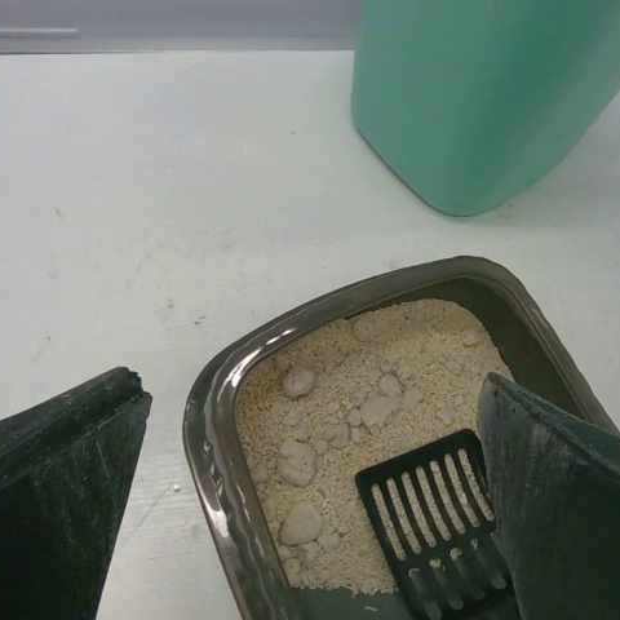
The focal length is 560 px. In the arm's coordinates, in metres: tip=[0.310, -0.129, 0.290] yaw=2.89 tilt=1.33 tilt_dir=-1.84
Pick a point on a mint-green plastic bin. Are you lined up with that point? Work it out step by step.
Mint-green plastic bin: at (487, 78)
Spot straight below the gripper: (286, 501)
Offset right in the picture ≈ 0.115 m
Offset up in the picture ≈ 0.244 m
Picture right, in the arm's axes = (cos(yaw), sin(yaw)) = (cos(2.89), sin(2.89)) = (-0.969, 0.249)
Picture up, in the arm's axes = (-sin(yaw), cos(yaw)) = (-0.249, -0.969)
Move = offset right × picture right + offset up × picture up = 0.115 × (-0.969, 0.249) + 0.244 × (-0.249, -0.969) = (-0.172, -0.208) m
Target = tip + move = (0.310, -0.129) + (-0.172, -0.208) = (0.138, -0.337) m
Distance to move = √((-0.172)² + (-0.208)²) = 0.270 m
Lined up (within 0.02 m)? 0.270 ≥ 0.02, so no
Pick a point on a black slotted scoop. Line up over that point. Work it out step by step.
Black slotted scoop: at (423, 490)
Spot straight below the gripper: (286, 501)
Offset right in the picture ≈ 0.095 m
Offset up in the picture ≈ 0.010 m
Picture right, in the arm's axes = (cos(yaw), sin(yaw)) = (cos(2.89), sin(2.89)) = (-0.969, 0.249)
Picture up, in the arm's axes = (-sin(yaw), cos(yaw)) = (-0.249, -0.969)
Move = offset right × picture right + offset up × picture up = 0.095 × (-0.969, 0.249) + 0.010 × (-0.249, -0.969) = (-0.095, 0.014) m
Target = tip + move = (0.310, -0.129) + (-0.095, 0.014) = (0.215, -0.115) m
Distance to move = √((-0.095)² + 0.014²) = 0.096 m
Lined up to begin with (within 0.02 m)? 0.096 ≥ 0.02, so no
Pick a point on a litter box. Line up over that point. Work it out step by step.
Litter box: at (468, 280)
Spot straight below the gripper: (286, 501)
Offset right in the picture ≈ 0.113 m
Offset up in the picture ≈ 0.133 m
Picture right, in the arm's axes = (cos(yaw), sin(yaw)) = (cos(2.89), sin(2.89)) = (-0.969, 0.249)
Picture up, in the arm's axes = (-sin(yaw), cos(yaw)) = (-0.249, -0.969)
Move = offset right × picture right + offset up × picture up = 0.113 × (-0.969, 0.249) + 0.133 × (-0.249, -0.969) = (-0.143, -0.101) m
Target = tip + move = (0.310, -0.129) + (-0.143, -0.101) = (0.167, -0.230) m
Distance to move = √((-0.143)² + (-0.101)²) = 0.175 m
Lined up to begin with (within 0.02 m)? 0.175 ≥ 0.02, so no
